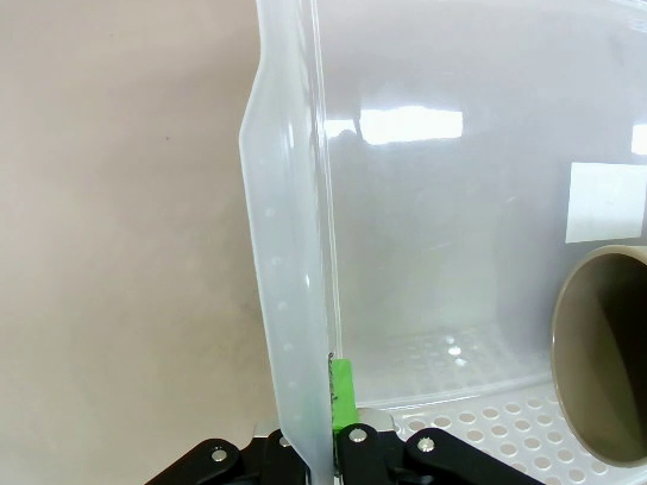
<question>Is the shallow white perforated plastic basket at (428, 202) less than 0.3 m away from where the picture was taken? True or false?</question>
<answer>True.</answer>
<question>What's the depth of the spot at pixel (406, 369) in this frame? I need it in m. No need to be exact. Tell me briefly.</question>
<answer>I'd estimate 0.19 m.</answer>
<question>depth from camera for the spot at pixel (98, 67)
I need it in m. No need to be exact. Tell me briefly.</question>
<answer>It's 0.15 m away.</answer>
<question>Estimate how far from the lens the spot at pixel (479, 402) is. I need it in m. No need to be exact. Tell me briefly.</question>
<answer>About 0.19 m.</answer>
<question>Is the spot at pixel (137, 427) less than 0.5 m away from where the picture was taken? True or false?</question>
<answer>True.</answer>
<question>At what distance from the camera does the spot at pixel (196, 259) appear? I need it in m. No need to be exact. Tell me briefly.</question>
<answer>Approximately 0.18 m.</answer>
<question>How far apart, point to point, are the spot at pixel (196, 259) and the shallow white perforated plastic basket at (428, 202)? I need it in m. No need to be exact. Tell me briefly.</question>
<answer>Somewhere around 0.10 m.</answer>
